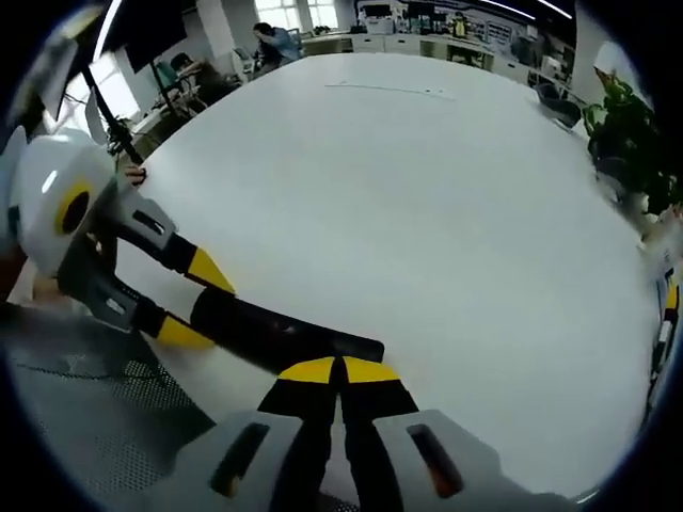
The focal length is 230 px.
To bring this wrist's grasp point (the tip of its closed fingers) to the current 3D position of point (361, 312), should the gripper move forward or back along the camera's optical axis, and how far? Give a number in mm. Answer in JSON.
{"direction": "forward", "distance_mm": 24}

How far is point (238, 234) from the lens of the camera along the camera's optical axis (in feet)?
0.68

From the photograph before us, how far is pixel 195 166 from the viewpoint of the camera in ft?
1.02

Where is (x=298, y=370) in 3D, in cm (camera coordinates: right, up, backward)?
(-1.8, -5.0, -8.8)

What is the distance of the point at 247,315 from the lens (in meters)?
0.15

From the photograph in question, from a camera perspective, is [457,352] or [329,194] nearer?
[457,352]

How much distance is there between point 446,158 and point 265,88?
61.8 centimetres

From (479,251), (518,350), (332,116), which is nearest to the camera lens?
(518,350)

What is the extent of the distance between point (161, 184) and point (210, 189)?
0.606 feet

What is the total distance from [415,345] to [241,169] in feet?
0.95

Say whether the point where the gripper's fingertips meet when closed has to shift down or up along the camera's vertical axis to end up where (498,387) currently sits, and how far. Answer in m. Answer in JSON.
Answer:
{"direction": "down", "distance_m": 0.035}

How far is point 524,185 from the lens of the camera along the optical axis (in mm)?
190

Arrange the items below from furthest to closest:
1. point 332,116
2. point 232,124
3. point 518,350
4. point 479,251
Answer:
point 232,124
point 332,116
point 479,251
point 518,350

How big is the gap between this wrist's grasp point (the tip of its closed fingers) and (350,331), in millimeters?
20

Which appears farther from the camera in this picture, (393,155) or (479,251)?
(393,155)

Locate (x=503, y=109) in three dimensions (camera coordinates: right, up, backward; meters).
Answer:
(0.347, 0.312, -0.305)

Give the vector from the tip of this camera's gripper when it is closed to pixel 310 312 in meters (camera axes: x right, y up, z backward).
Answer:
(-0.033, 0.015, -0.030)

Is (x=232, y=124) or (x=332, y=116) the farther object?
(x=232, y=124)

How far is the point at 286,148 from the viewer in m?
0.28

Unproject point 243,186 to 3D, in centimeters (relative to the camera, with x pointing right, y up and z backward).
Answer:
(-11.7, 8.5, -24.7)

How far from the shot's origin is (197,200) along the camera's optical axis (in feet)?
0.83

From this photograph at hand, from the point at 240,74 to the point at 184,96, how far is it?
92.5 centimetres

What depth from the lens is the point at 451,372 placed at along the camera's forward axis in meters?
0.12

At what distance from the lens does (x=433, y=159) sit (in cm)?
22.5

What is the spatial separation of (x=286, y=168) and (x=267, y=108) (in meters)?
0.28

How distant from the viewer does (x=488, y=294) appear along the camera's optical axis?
0.14 meters

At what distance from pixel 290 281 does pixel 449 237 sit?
0.440 feet
